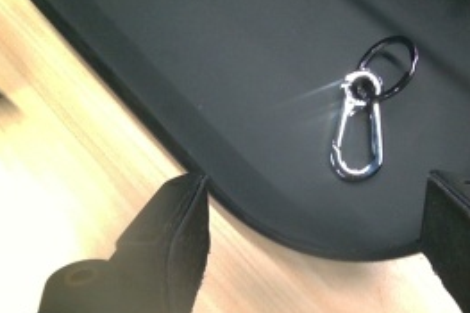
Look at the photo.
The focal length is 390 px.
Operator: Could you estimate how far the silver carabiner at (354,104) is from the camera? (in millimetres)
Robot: 178 mm
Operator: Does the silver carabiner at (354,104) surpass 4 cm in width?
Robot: no
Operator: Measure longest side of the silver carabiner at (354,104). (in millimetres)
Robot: 50 mm
